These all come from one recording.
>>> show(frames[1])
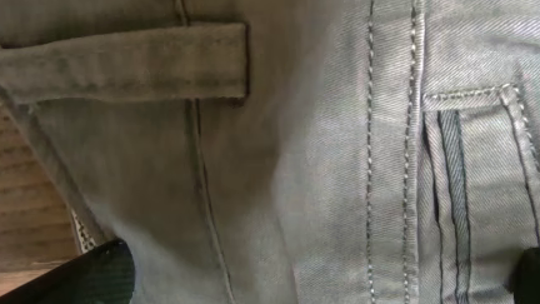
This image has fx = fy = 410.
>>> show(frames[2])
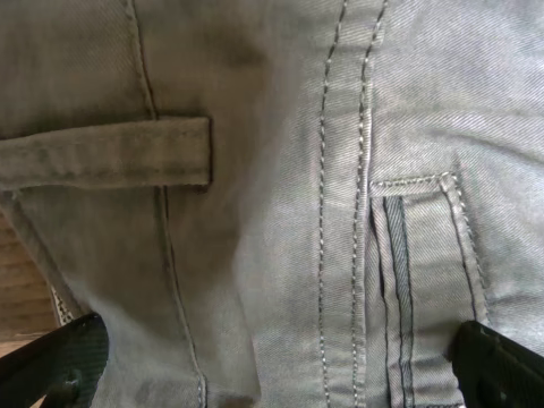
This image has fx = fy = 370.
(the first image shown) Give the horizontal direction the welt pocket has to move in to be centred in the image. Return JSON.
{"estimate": "right"}
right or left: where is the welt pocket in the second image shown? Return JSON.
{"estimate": "left"}
